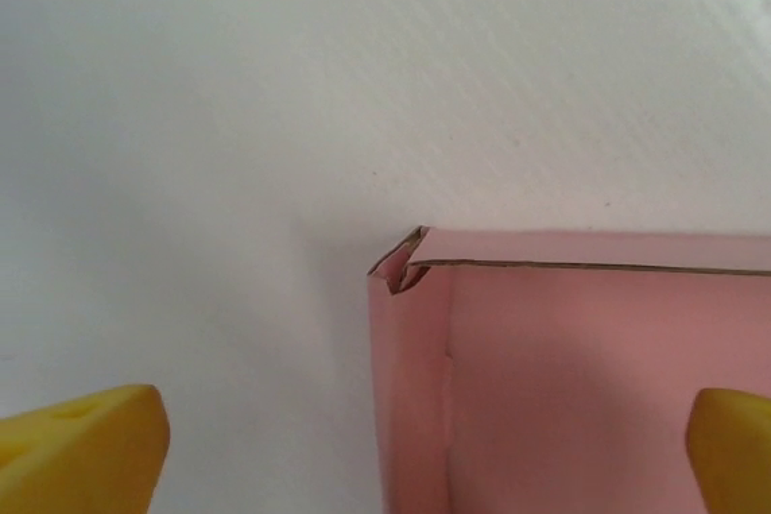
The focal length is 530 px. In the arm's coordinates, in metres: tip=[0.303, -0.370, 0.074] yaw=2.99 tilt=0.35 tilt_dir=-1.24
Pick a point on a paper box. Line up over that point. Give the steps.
Paper box: at (543, 359)
Where the gripper would land: (470, 313)
Gap right in the image ~ 0.020 m
Gap up in the image ~ -0.012 m
Image right, in the arm's axes = (cos(yaw), sin(yaw)) = (cos(2.99), sin(2.99)) = (-0.989, 0.151)
Image up, in the arm's axes = (-sin(yaw), cos(yaw)) = (-0.151, -0.989)
Move = gap right * image right + gap up * image up = 0.020 * (-0.989, 0.151) + (-0.012) * (-0.151, -0.989) = (-0.018, 0.015) m
Target = tip + move = (0.303, -0.370) + (-0.018, 0.015) = (0.285, -0.355) m
Distance to move = sqrt((-0.018)**2 + 0.015**2) = 0.023 m
Lined up to begin with (within 0.02 m)? 0.023 >= 0.02, so no
